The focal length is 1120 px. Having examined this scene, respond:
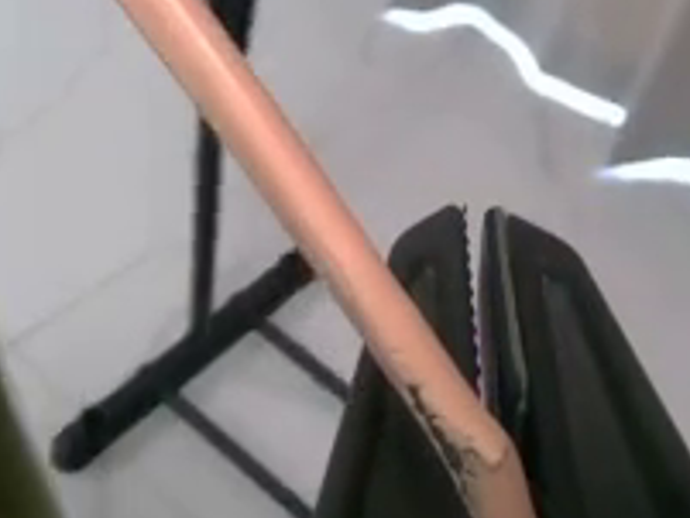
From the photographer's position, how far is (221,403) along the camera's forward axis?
126.4cm

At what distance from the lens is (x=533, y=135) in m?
1.591

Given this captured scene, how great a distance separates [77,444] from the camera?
1179 mm

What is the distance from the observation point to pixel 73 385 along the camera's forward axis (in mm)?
1253

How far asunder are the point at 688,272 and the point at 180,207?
0.678m

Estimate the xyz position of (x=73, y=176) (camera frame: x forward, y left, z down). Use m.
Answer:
(1.435, 0.346, -0.104)

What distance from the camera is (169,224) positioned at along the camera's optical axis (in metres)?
1.409

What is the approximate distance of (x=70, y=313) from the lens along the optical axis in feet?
4.297

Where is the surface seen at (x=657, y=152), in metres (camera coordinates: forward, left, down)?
(1.548, -0.438, -0.148)

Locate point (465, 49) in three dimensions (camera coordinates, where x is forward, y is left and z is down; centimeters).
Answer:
(167.6, -18.1, -31.4)

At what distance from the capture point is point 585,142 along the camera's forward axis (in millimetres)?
1594

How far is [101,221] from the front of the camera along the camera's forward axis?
1396 millimetres

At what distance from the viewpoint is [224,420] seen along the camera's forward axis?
1.253 meters
